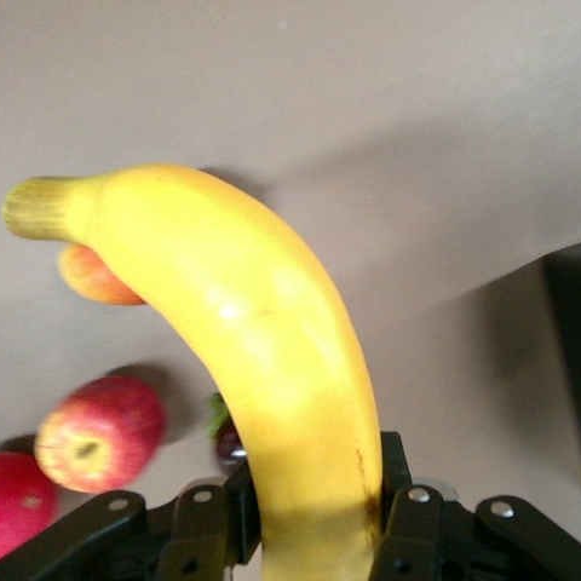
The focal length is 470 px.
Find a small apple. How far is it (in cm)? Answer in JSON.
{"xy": [86, 275], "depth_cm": 28.2}
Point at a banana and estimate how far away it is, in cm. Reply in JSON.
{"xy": [248, 295], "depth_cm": 10.6}
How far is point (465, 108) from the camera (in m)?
0.321
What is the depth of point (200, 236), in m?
0.107
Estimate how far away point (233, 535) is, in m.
0.093
